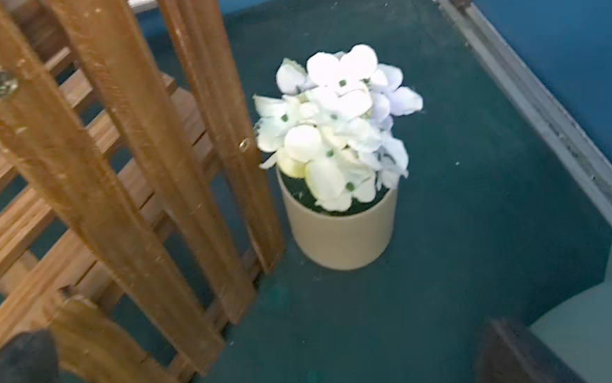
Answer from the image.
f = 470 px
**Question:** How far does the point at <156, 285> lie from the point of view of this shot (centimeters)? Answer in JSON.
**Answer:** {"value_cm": 24.0}

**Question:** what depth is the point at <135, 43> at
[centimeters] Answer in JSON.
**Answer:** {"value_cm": 15.9}

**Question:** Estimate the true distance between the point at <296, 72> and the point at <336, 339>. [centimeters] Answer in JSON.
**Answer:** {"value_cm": 17.3}

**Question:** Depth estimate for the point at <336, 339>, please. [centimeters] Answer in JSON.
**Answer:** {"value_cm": 35.0}

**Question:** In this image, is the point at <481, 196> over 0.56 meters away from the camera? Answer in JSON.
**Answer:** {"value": false}

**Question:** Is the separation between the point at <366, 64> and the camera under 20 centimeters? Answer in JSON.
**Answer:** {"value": false}

